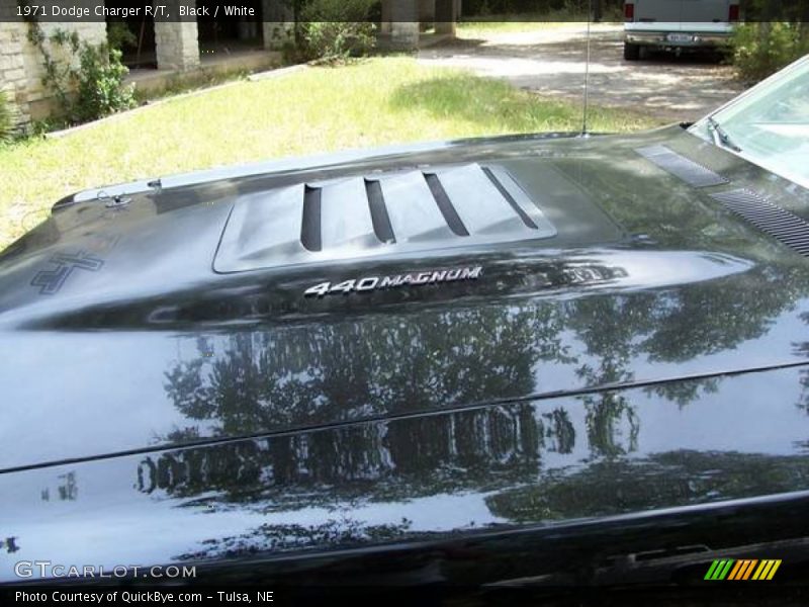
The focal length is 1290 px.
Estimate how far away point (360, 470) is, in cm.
173.3
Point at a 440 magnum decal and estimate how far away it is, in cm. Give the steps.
Location: (392, 280)
Edge pixels: (303, 292), (481, 270)
Span in the image = √((481 - 303)² + (292 - 270)²) = 179 px
True span ≈ 26.7 cm
Distance from the camera = focal length × true span / span in the image = 1290 × 26.7 / 179 = 192.4 cm
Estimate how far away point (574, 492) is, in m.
1.71
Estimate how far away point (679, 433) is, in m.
1.74
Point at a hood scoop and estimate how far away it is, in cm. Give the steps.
Location: (377, 219)
Edge pixels: (222, 234), (532, 200)
Span in the image = √((532 - 222)² + (234 - 200)²) = 312 px
True span ≈ 49.3 cm
Distance from the camera = focal length × true span / span in the image = 1290 × 49.3 / 312 = 203.8 cm
